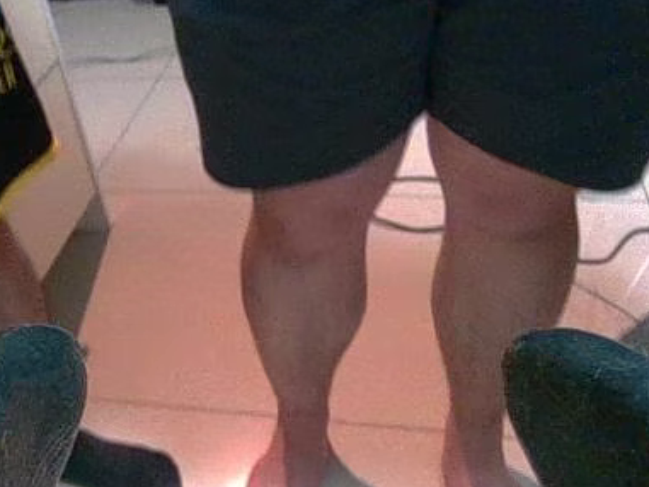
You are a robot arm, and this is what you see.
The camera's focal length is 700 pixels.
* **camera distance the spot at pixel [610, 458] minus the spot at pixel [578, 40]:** -34.3 cm
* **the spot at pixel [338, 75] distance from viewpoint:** 44.2 cm
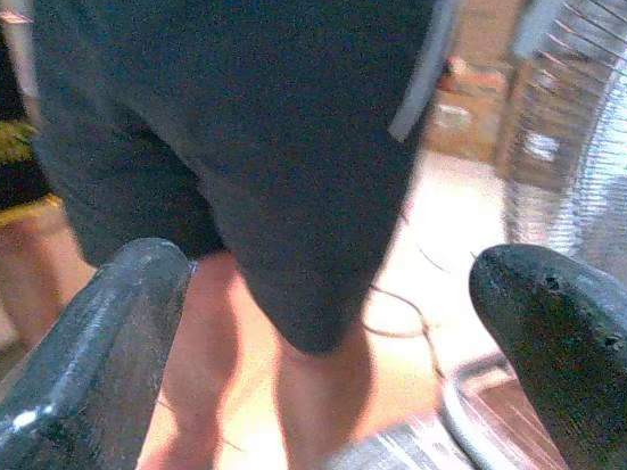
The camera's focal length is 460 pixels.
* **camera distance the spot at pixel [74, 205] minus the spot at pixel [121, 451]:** 34.7 cm
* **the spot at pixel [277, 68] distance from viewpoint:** 25.3 cm
